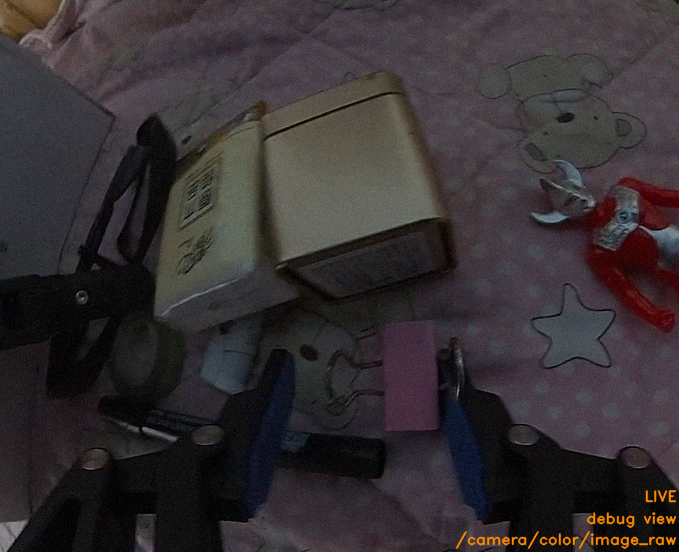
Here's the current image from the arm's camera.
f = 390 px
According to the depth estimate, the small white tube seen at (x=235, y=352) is 0.139 m from the camera.
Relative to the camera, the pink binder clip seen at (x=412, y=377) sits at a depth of 0.109 m.
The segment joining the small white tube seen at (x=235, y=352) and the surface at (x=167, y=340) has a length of 0.038 m.
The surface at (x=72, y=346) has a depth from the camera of 0.149 m.
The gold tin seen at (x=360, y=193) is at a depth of 0.095 m.
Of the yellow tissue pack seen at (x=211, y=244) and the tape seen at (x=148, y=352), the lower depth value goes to the yellow tissue pack.
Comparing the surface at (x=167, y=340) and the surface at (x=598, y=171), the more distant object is the surface at (x=167, y=340).
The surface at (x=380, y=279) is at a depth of 0.120 m.
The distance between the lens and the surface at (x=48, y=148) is 0.185 m.
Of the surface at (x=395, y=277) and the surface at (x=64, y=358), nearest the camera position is the surface at (x=395, y=277).
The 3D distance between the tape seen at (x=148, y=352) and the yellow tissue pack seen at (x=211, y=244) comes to 0.080 m.
